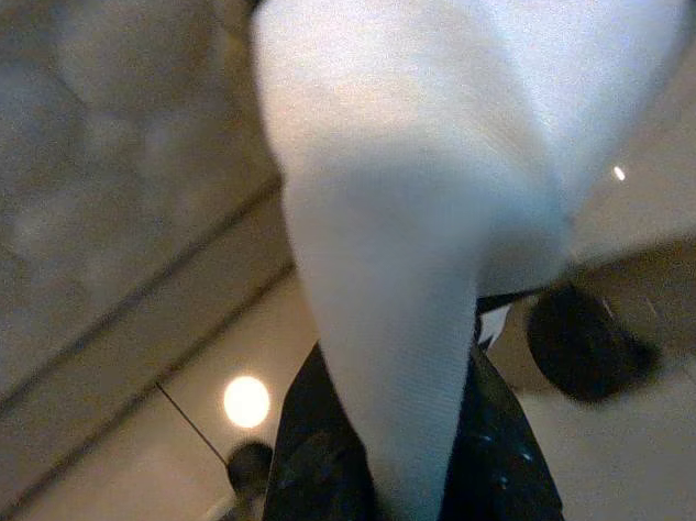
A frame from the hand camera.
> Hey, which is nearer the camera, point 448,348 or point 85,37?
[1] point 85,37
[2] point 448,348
2
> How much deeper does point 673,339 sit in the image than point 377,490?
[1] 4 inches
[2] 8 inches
2
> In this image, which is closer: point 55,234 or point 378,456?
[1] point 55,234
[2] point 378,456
2
